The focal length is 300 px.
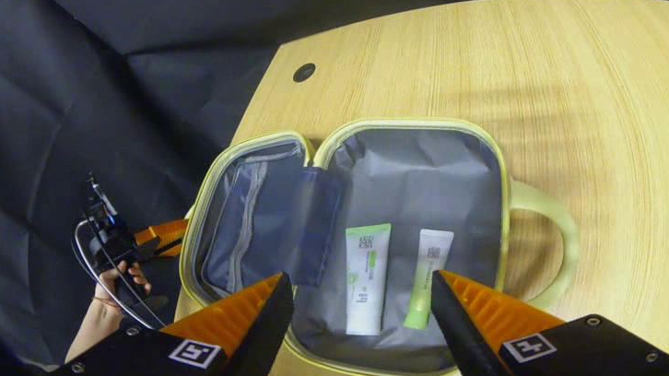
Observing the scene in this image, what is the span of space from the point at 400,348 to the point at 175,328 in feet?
0.823

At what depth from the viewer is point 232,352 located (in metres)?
0.085

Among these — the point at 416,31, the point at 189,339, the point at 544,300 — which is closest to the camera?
the point at 189,339

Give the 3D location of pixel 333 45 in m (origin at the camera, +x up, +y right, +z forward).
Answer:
(0.351, -0.006, 0.581)

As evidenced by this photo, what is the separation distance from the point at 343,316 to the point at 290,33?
23.89 inches

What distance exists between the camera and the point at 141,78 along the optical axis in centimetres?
63.6

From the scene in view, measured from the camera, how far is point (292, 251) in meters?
0.318

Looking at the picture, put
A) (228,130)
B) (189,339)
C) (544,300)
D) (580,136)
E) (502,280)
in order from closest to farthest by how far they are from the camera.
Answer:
(189,339), (502,280), (544,300), (580,136), (228,130)

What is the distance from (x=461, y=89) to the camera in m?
0.375

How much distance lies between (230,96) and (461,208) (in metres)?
0.677

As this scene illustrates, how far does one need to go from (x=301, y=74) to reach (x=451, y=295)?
59.8cm

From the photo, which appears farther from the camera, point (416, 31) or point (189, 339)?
point (416, 31)

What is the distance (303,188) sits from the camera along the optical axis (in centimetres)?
35.1

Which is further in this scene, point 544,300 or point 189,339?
point 544,300

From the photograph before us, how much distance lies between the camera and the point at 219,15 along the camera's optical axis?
1.613 feet

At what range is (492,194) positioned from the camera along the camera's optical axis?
0.265m

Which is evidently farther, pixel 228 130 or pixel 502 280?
pixel 228 130

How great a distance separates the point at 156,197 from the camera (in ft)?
2.628

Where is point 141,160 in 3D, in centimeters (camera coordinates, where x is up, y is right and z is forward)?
(6.7, -53.7, 69.5)

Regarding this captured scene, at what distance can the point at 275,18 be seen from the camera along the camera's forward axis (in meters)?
0.506

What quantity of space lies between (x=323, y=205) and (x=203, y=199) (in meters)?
0.226

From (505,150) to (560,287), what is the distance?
19.6 cm

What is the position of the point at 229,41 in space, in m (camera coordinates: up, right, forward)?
(0.382, -0.255, 0.591)
